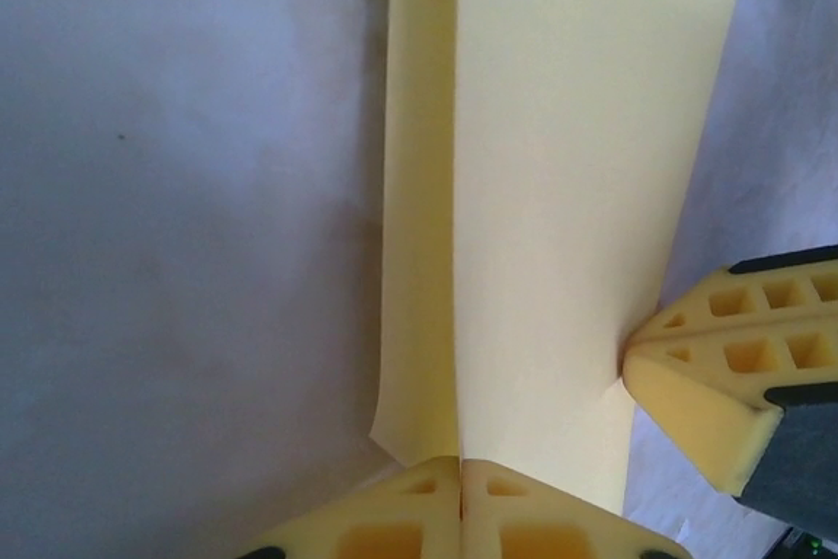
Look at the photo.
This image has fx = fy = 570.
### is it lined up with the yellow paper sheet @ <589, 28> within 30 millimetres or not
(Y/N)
N

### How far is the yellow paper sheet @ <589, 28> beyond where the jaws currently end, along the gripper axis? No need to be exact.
5 centimetres

